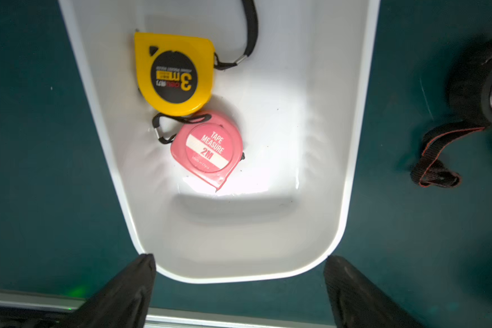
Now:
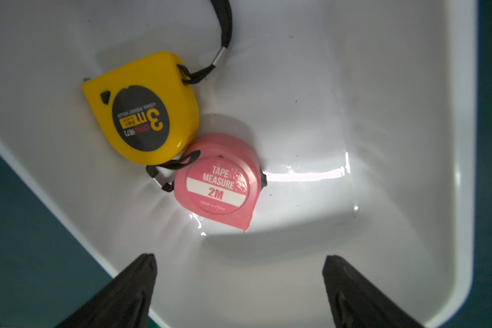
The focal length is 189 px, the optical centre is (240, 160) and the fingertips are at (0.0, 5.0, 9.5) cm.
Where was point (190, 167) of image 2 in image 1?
[195, 127]
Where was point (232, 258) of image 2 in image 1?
[194, 218]
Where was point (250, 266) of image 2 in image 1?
[208, 226]
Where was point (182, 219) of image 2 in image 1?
[164, 171]
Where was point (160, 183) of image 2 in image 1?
[158, 134]
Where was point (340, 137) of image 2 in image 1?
[296, 143]
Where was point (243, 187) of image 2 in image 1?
[229, 154]
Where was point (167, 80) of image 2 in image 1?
[205, 59]
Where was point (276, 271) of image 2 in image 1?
[229, 230]
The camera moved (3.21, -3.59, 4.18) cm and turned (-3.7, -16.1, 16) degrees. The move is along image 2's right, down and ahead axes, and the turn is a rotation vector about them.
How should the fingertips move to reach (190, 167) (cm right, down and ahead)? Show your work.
Match in image 1: (195, 127)
Lens distortion: small
With the camera's turn undone = (195, 127) rotated by (3.7, 16.1, -16) degrees = (239, 122)
Disparity in x = 239 - 190 = 49 px
Pixels from centre = 239 - 240 = -1 px
Depth = (focal length * move right - pixels from centre * move ahead) / disparity = (189 * 3.21 - (-1) * 4.18) / 49 = (606.69 - (-4.18)) / 49 = 610.87 / 49 = 12.5 cm
Right of the camera = (x - centre x) * depth / focal length = (190 - 240) * 12.5 / 189 = -3.3 cm
Down from the camera = (y - centre y) * depth / focal length = (167 - 160) * 12.5 / 189 = 0.5 cm
Offset = (right, down, depth) - fingertips = (-3.3, 0.5, 12.5) - (0.0, 5.0, 9.5) = (-3.3, -4.5, 3.0) cm
If I closed now, would that point be between the fingertips? no
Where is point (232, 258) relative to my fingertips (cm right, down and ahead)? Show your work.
Match in image 1: (194, 218)
Lens distortion: small
With the camera's turn undone = (194, 218) rotated by (3.7, 16.1, -16) degrees = (263, 207)
Disparity in y = 207 - 258 = -51 px
Pixels from centre = 207 - 160 = 47 px
Depth = (focal length * move down - pixels from centre * move ahead) / disparity = (189 * (-3.59) - 47 * 4.18) / (-51) = (-678.51 - 196.46) / (-51) = -874.97 / (-51) = 17.2 cm
Right of the camera ~ -0.8 cm
Down from the camera ~ 8.4 cm
Offset = (right, down, depth) - fingertips = (-0.8, 8.4, 17.2) - (0.0, 5.0, 9.5) = (-0.8, 3.4, 7.7) cm
If I closed now, would that point be between the fingertips? no
